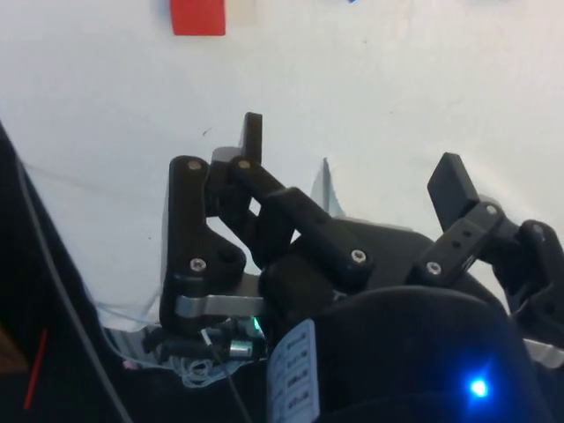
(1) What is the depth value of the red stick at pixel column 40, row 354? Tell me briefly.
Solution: The depth is 1.124 m.
